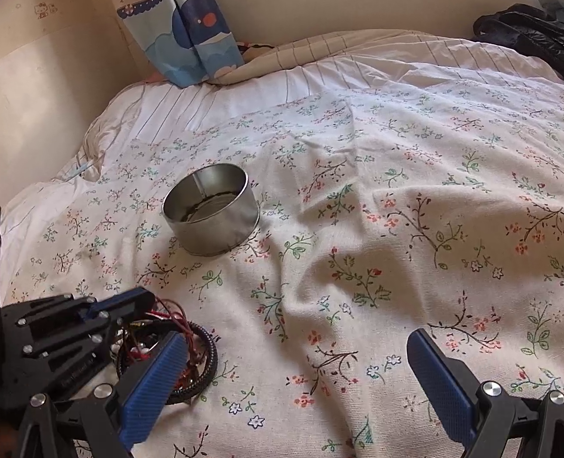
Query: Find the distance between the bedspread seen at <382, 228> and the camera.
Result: About 182 mm
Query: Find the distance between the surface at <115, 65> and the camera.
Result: About 881 mm
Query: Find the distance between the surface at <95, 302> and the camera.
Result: About 160 mm
